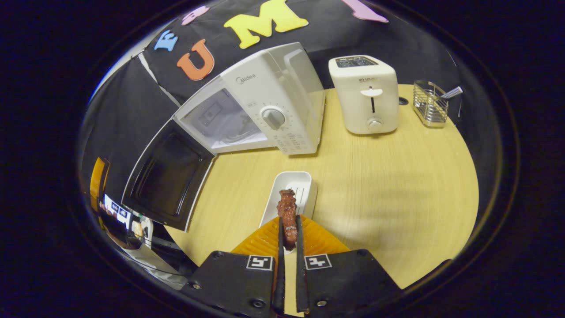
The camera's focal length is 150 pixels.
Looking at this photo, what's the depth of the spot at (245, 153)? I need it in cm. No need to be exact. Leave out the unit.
44
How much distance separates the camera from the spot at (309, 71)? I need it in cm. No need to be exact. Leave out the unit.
28
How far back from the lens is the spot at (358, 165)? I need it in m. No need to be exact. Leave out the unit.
0.25
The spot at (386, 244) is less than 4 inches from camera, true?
nope
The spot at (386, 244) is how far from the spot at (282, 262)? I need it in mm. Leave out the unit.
194
